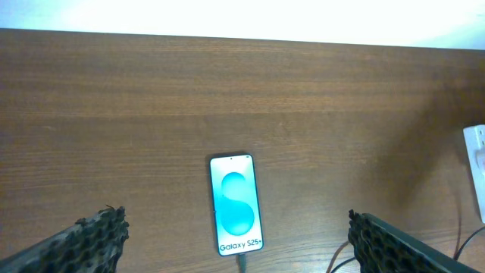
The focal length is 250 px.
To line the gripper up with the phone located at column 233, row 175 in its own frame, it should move 1.7 cm to the left and 16.8 cm down.
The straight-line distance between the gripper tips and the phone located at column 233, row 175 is 32.0 cm.
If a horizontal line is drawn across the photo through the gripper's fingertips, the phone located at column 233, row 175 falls above it.
